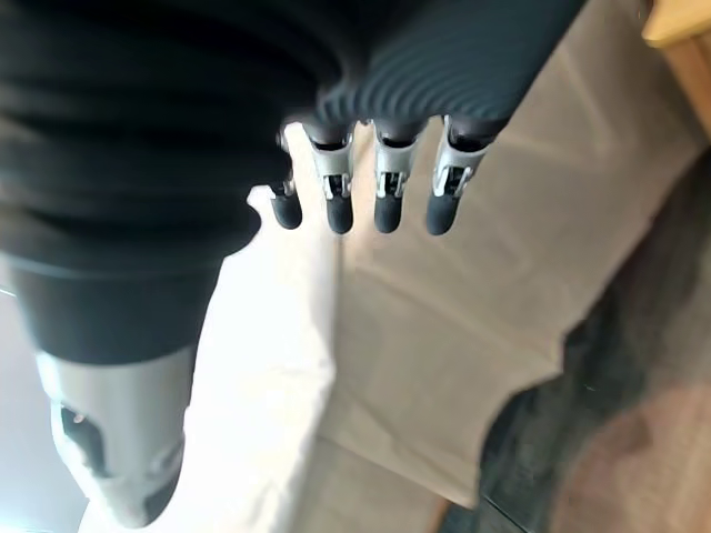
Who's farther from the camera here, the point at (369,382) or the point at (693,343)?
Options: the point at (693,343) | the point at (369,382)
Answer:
the point at (693,343)
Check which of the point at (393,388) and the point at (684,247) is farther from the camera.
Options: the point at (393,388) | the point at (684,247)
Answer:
the point at (684,247)
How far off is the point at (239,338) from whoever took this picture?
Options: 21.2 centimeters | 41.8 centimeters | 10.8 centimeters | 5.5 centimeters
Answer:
41.8 centimeters
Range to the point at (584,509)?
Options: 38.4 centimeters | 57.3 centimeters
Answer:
57.3 centimeters
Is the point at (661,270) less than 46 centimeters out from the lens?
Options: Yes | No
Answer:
No
